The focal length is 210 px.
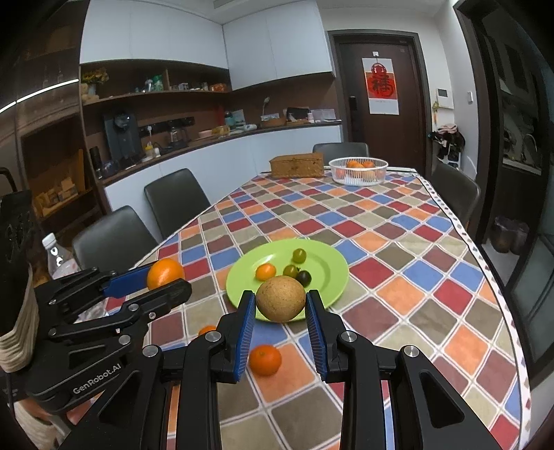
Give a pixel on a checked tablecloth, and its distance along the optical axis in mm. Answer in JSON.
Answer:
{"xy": [398, 242], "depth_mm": 424}

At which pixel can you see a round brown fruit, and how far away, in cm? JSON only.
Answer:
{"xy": [280, 305], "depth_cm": 10.7}

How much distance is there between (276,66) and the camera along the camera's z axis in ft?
4.876

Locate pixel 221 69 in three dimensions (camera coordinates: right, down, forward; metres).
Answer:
(-0.573, -1.651, 1.547)

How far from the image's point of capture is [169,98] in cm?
131.7

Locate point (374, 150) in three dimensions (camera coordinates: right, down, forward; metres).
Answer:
(1.022, -0.966, 2.029)

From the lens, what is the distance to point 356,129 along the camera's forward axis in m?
1.983

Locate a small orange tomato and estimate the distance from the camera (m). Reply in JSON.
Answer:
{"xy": [265, 272], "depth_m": 0.371}

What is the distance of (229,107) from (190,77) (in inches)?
27.05

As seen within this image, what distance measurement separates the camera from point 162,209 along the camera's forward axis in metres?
1.009

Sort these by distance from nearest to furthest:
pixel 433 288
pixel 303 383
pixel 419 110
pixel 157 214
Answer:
pixel 303 383, pixel 433 288, pixel 157 214, pixel 419 110

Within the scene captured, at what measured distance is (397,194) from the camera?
0.664m

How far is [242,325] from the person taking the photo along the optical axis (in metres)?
0.087

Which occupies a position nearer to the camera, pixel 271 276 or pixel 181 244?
pixel 271 276

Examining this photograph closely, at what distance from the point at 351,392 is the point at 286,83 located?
2.310m

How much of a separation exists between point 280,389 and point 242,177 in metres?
1.834

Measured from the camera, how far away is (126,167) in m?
1.106

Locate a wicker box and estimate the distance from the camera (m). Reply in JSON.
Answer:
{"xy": [297, 165], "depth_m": 0.952}

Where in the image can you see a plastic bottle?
[58,258]

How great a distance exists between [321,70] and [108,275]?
200.9 centimetres

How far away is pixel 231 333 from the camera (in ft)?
0.269

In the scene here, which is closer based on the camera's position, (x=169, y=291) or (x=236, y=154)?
(x=169, y=291)
